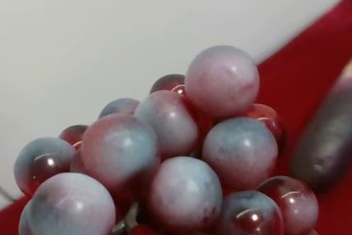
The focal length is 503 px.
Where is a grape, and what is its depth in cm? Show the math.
Location: (182, 195)
Edges: (149, 189), (221, 205)
Span in the image = sqrt((221 - 149)**2 + (205 - 189)**2) = 74 px
True span ~ 1.6 cm
Depth = focal length * true span / span in the image = 503 * 1.6 / 74 = 10.9 cm
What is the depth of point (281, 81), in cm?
47.3
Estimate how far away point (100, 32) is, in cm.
43.2
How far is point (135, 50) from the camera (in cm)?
45.9
